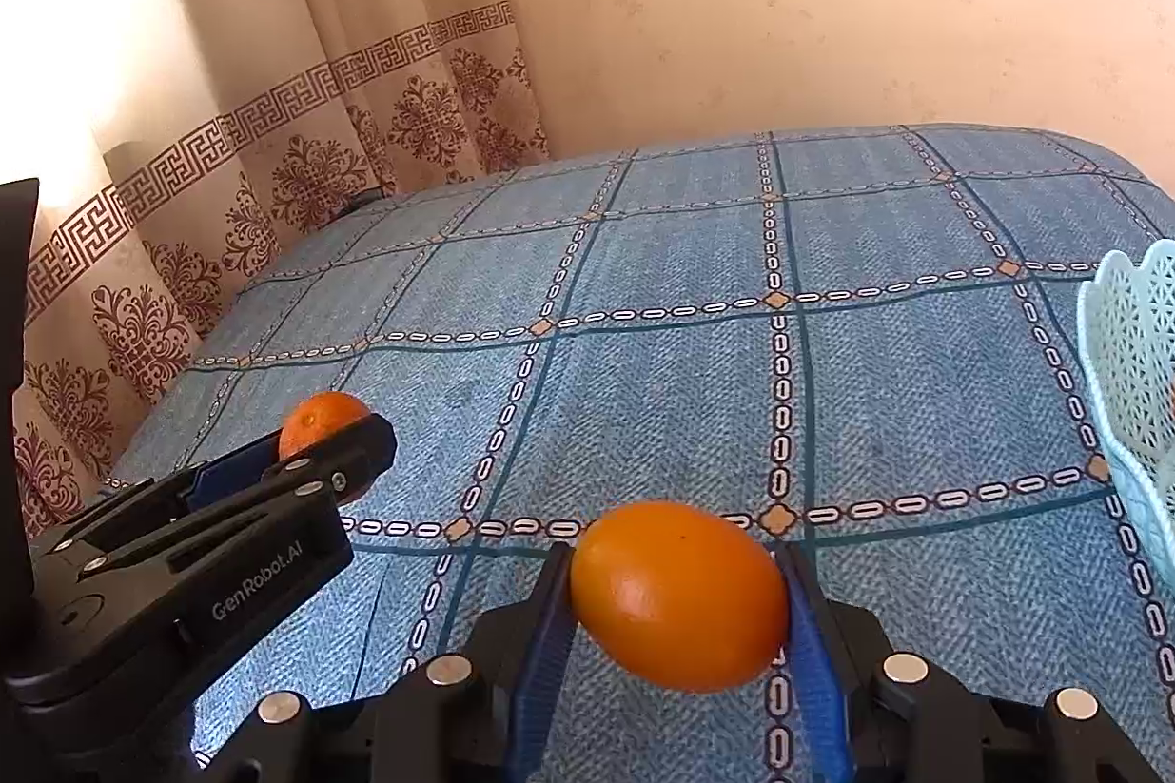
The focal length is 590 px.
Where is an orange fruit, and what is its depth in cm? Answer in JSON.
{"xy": [675, 590], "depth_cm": 9.8}
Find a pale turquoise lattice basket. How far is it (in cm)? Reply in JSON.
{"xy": [1151, 315], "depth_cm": 17.8}
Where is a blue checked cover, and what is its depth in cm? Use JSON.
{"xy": [812, 337], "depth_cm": 26.6}
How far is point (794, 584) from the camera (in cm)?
10.3
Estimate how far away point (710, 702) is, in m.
0.159
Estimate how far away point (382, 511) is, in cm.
23.6
